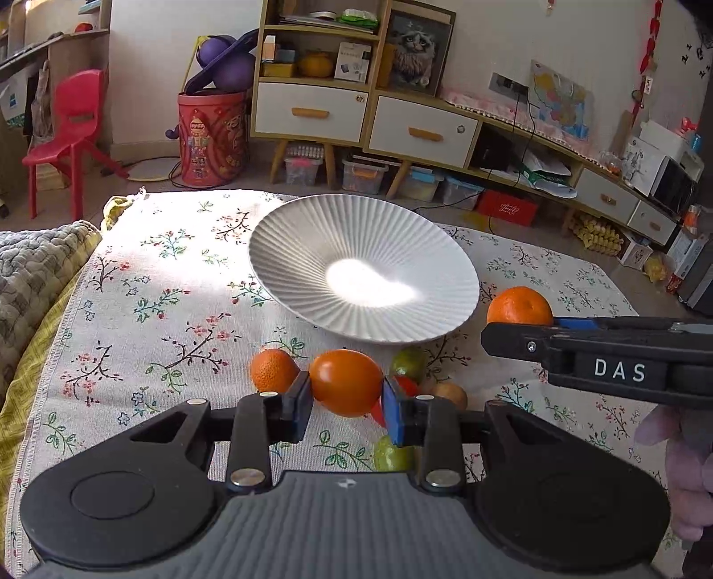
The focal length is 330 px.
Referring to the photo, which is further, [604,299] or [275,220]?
[604,299]

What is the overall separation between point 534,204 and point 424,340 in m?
1.344

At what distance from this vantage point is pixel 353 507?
5.3cm

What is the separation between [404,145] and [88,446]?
1.154 m

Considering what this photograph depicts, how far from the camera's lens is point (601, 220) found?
1.282 metres

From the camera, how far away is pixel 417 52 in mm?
976

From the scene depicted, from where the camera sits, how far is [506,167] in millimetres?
1122

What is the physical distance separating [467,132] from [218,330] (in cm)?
110.3

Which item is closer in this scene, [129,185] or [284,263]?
[284,263]

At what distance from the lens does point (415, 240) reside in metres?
0.346

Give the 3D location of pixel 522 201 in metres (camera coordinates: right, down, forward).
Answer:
(0.747, -0.438, 1.221)

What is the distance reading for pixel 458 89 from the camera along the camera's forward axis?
3.574 feet

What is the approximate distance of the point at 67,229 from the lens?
0.271m

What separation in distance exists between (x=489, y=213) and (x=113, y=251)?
4.383ft

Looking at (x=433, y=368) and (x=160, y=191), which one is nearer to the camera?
(x=433, y=368)

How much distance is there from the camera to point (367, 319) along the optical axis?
0.263m

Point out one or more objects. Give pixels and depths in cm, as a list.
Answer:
- white ribbed plate (308,250): 31.6 cm
- cream tablecloth (156,312): 24.5 cm
- smooth orange tomato (346,388): 13.7 cm

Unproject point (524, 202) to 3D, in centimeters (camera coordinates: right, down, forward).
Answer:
(75.6, -43.8, 122.5)
